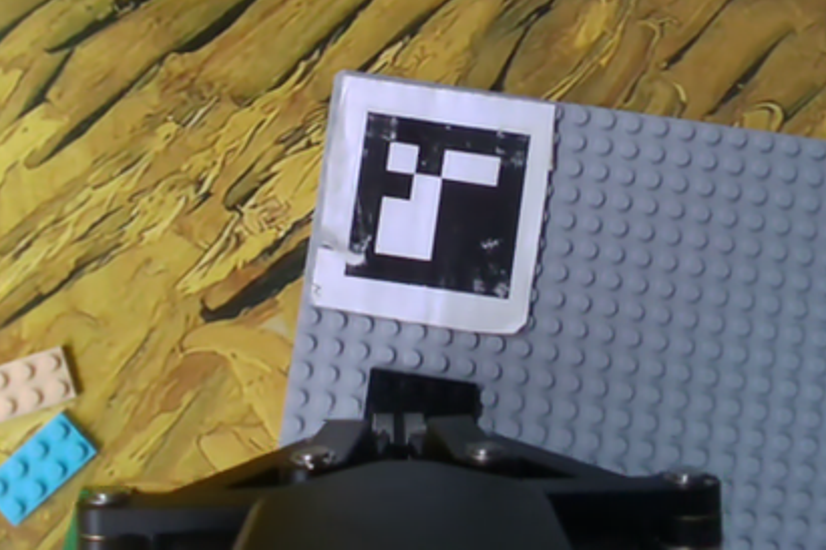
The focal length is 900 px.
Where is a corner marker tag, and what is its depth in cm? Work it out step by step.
Pixel: (439, 151)
Edges: (413, 320), (448, 88)
Size in pixels = sqrt((448 - 413)^2 + (320 - 88)^2) = 235 px
Physical size: about 7.1 cm
Distance = focal length * physical size / size in pixels = 900 * 7.1 / 235 = 27.2 cm
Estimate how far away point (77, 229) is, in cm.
27.4
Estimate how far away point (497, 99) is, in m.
0.28
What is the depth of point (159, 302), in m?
0.27
